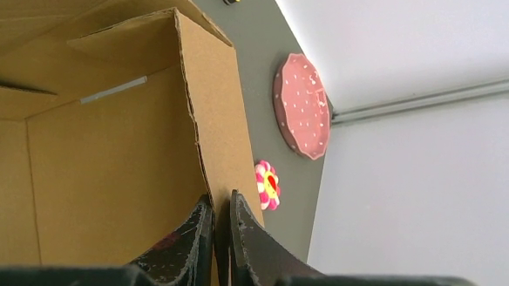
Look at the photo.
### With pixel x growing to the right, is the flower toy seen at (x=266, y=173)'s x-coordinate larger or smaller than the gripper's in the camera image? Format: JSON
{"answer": "larger"}

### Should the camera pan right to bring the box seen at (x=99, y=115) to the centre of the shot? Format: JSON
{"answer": "no"}

